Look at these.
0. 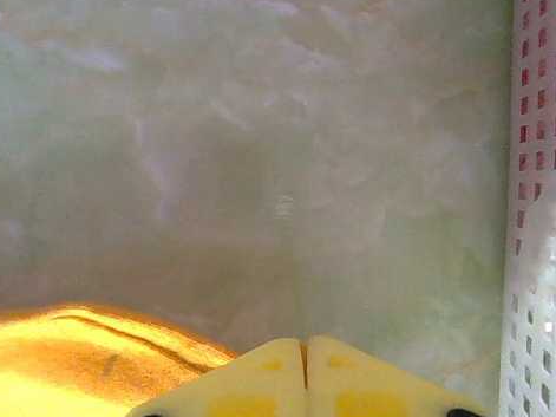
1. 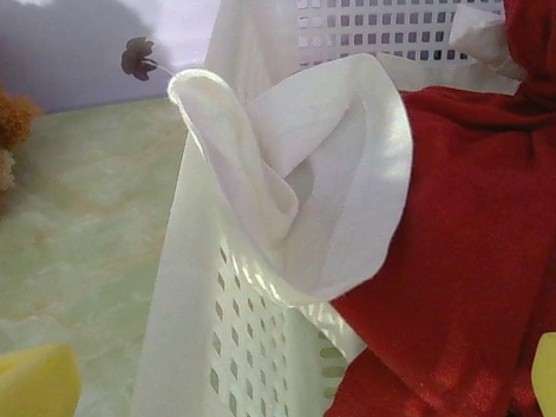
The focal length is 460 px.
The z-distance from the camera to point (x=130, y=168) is 337 mm.
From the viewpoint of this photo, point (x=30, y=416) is 84 mm away.
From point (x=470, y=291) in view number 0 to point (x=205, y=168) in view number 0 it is 119 mm.
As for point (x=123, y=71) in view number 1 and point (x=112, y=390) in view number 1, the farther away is point (x=123, y=71) in view number 1.
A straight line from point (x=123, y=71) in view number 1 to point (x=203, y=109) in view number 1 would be 313 mm long.
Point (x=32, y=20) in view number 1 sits 384 mm from the camera.
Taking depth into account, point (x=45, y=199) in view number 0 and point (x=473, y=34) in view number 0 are 179 mm apart.
